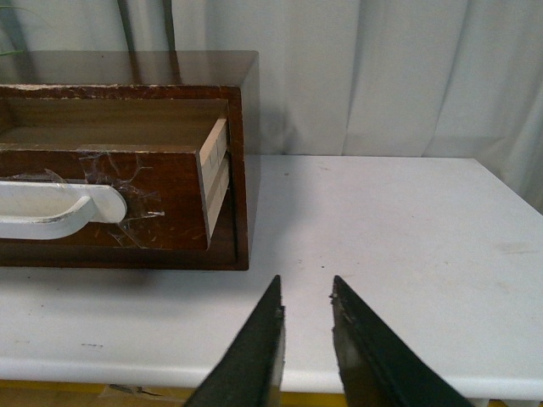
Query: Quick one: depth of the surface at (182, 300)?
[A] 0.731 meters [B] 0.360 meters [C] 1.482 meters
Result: B
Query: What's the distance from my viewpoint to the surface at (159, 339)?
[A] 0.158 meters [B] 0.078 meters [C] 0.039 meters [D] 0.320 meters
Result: D
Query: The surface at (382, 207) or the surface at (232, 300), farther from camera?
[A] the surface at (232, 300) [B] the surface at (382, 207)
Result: B
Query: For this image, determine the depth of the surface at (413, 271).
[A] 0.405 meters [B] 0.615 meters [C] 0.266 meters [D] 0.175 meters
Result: A
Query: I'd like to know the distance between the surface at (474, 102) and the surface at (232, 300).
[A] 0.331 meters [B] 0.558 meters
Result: B
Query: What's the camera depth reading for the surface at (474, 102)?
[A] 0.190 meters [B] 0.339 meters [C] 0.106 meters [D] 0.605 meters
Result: D
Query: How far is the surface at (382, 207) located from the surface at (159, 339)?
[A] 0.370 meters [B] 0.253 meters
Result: A
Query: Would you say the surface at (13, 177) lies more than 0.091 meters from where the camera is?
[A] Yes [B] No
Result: A
